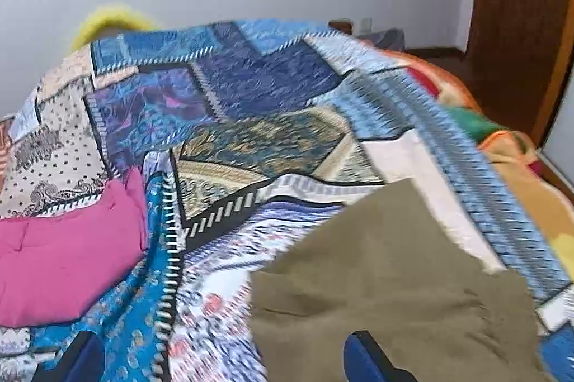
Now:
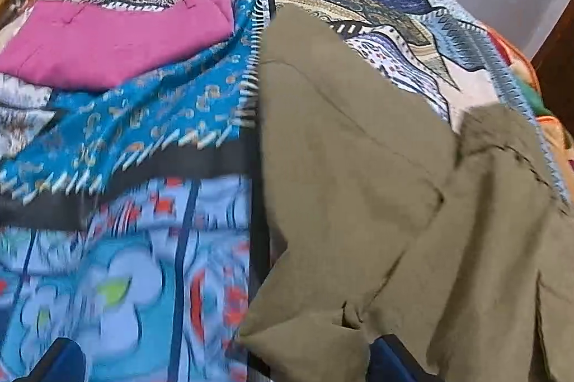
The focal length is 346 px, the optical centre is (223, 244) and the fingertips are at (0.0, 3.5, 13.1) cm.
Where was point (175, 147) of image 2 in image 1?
out of view
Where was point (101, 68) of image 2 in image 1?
[59, 298]
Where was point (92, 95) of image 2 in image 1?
[61, 327]
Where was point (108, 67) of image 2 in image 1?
[64, 296]
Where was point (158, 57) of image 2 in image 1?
[100, 276]
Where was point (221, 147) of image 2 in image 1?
out of view
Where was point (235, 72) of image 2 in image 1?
[153, 305]
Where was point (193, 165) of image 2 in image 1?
out of view
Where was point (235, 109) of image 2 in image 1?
[153, 362]
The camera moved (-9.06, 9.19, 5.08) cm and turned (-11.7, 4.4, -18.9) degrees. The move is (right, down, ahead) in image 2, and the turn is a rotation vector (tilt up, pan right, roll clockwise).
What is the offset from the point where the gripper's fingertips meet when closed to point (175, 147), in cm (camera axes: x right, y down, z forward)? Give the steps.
In image 1: out of view, so can't triangulate
Estimated depth ~ 17.3 cm
Right of the camera ~ -2.5 cm
Down from the camera ~ -5.1 cm
Offset = (right, down, depth) - fingertips = (-2.5, -5.1, 17.3) - (0.0, 3.5, 13.1) = (-2.5, -8.6, 4.2) cm
Is that point where the fingertips would close? no
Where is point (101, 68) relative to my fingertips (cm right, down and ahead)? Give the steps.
In image 1: (59, 298)
Lens distortion: too large to triangulate
Estimated depth ~ 27.1 cm
Right of the camera ~ -11.2 cm
Down from the camera ~ -16.1 cm
Offset = (right, down, depth) - fingertips = (-11.2, -16.1, 27.1) - (0.0, 3.5, 13.1) = (-11.2, -19.6, 14.0) cm
Is that point where the fingertips would close? no
